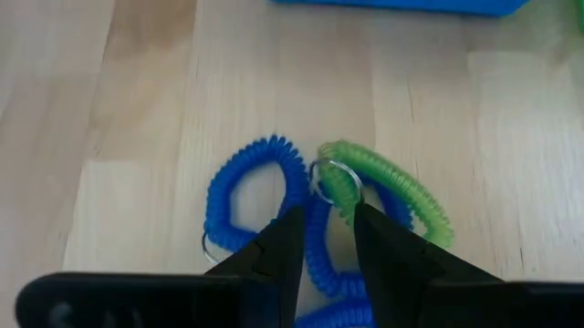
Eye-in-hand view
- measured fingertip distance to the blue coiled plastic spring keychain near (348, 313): 1.6 inches
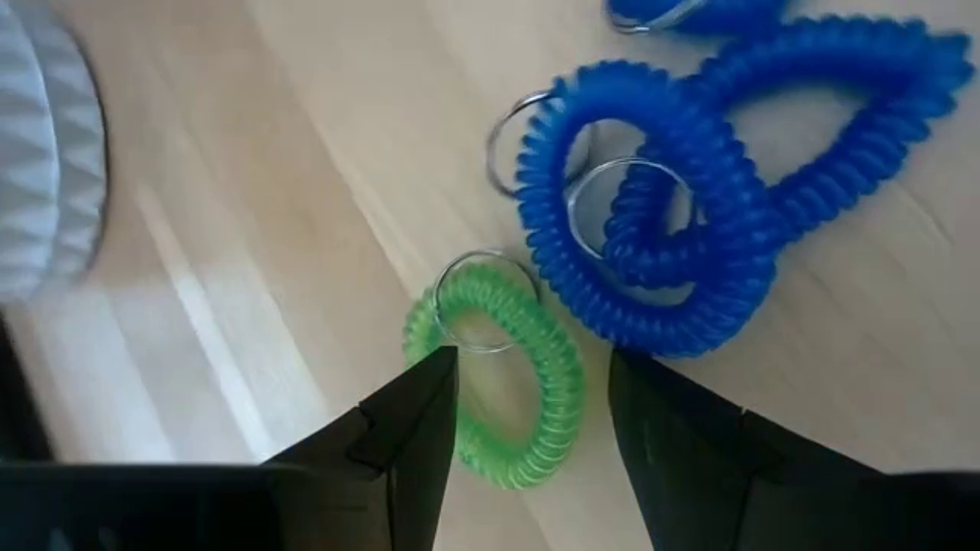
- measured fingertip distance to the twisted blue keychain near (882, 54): 3.2 inches
